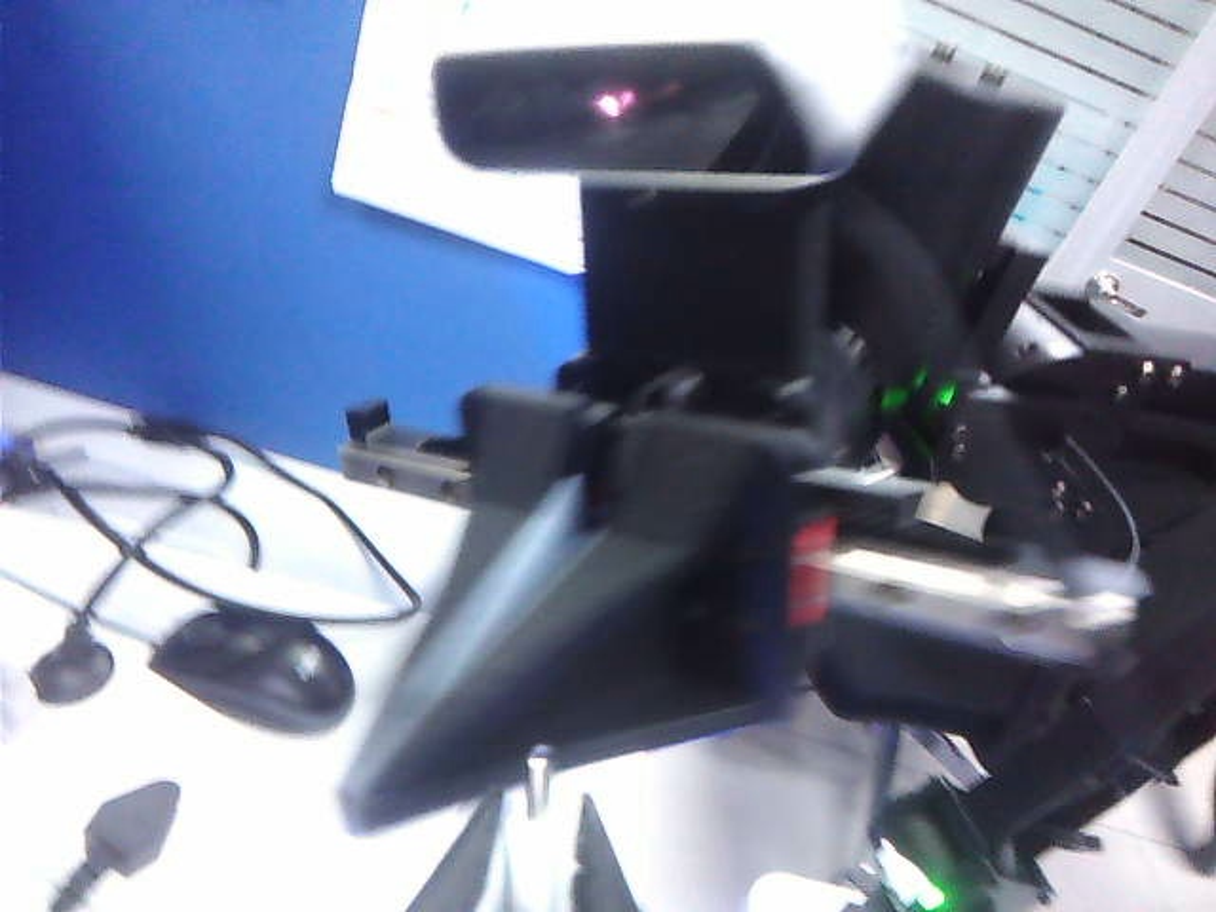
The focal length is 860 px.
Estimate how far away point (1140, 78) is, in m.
1.69
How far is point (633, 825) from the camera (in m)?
0.56
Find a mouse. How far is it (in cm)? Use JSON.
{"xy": [257, 669], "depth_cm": 45.4}
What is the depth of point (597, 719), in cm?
14.2
